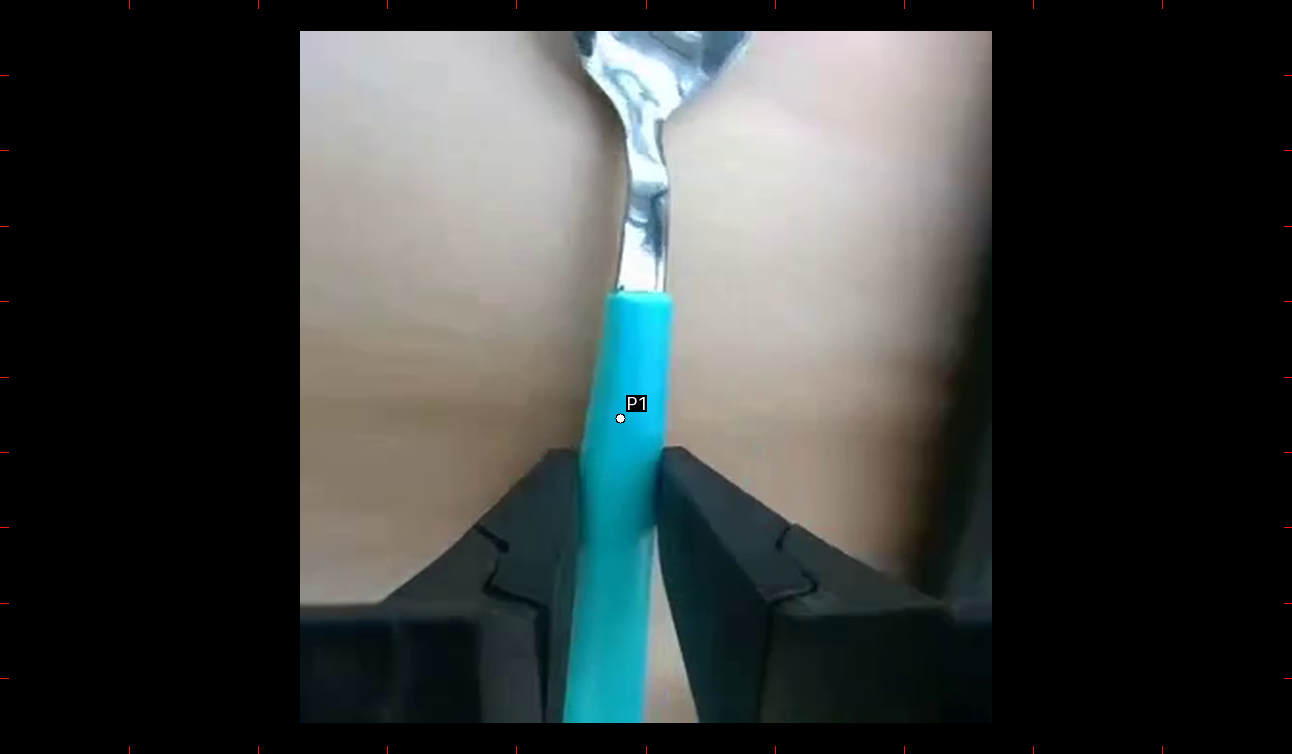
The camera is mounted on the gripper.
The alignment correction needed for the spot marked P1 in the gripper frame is 2 mm left and 15 mm up.
